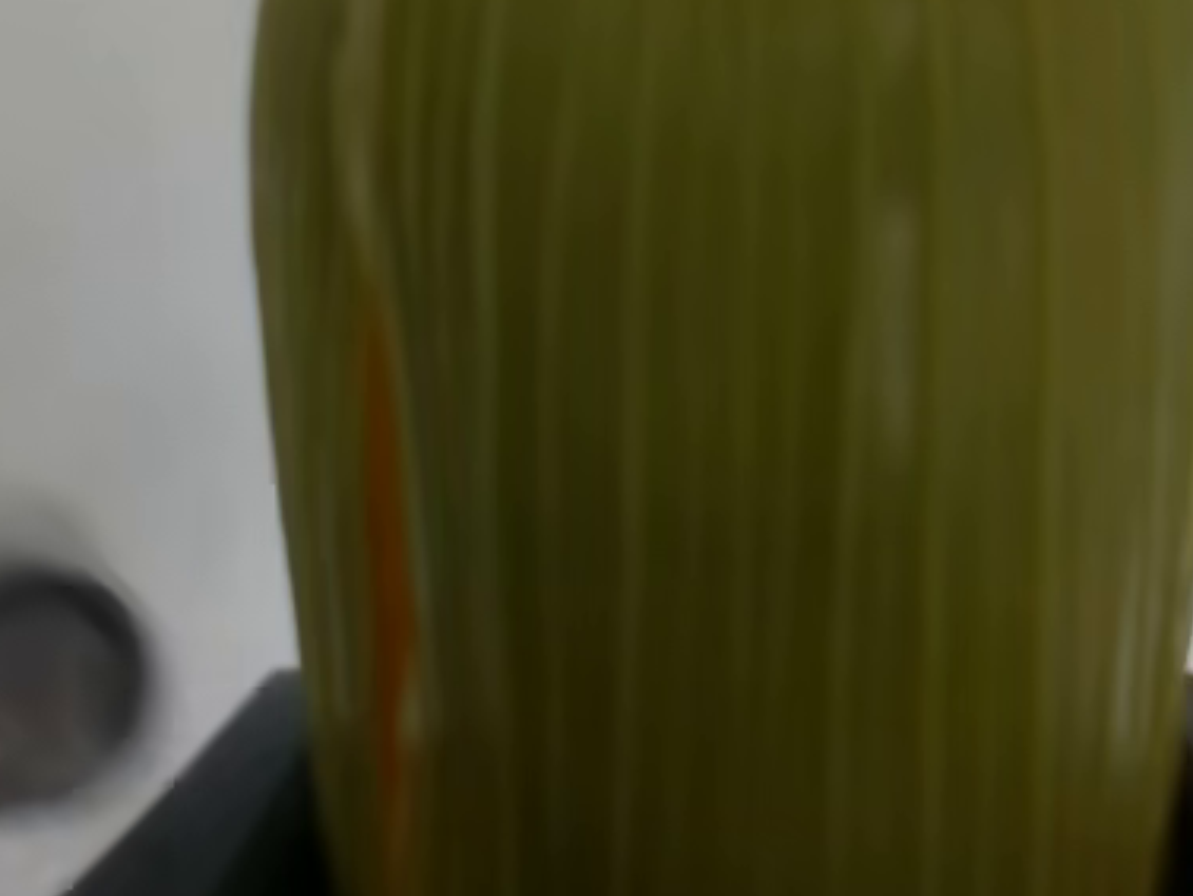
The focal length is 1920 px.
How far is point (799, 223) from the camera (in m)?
0.083
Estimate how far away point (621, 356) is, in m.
0.085
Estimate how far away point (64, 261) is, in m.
0.269
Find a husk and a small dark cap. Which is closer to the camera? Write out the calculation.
Husk: pixel (773, 267), depth ≈ 8.3 cm
Small dark cap: pixel (23, 682), depth ≈ 27.1 cm
Comparison: 8.3 < 27.1
Closer to the camera: husk
